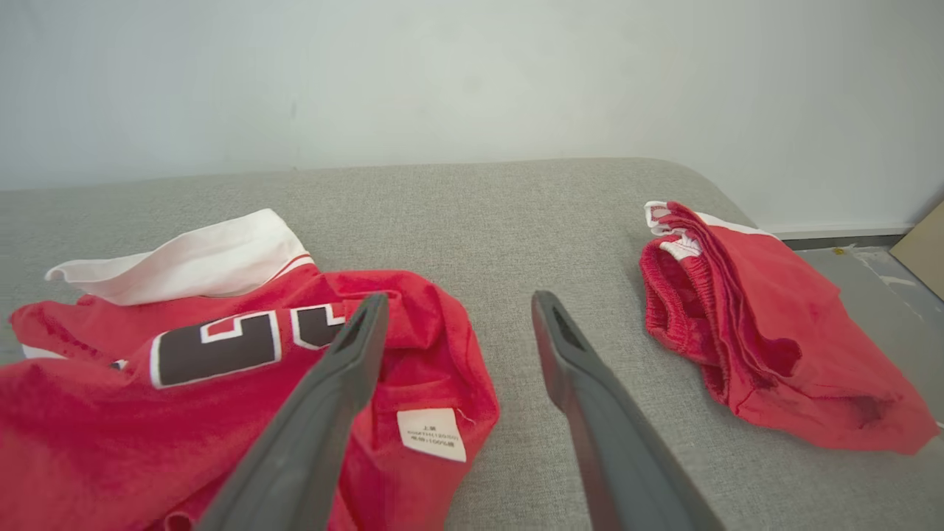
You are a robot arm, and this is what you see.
(1) The garment located at column 162, row 371 stays put; if you carried the small pale label there, would you move it right or left across the image?
Solution: left
(2) Would carrying the red cloth located at column 745, row 312 to the garment located at column 162, row 371 move it farther from the camera or closer to the camera?
Solution: closer
(3) Quick one: in the image, is the red cloth located at column 745, row 312 right of the garment located at column 162, row 371 or left of it?
Solution: right
(4) With respect to the picture, does the red cloth located at column 745, row 312 head down or up to reach the small pale label?
Solution: down
(5) Is the small pale label narrow enough to fit between fingers with a 5 centimeters opening? Answer yes or no.
Solution: yes
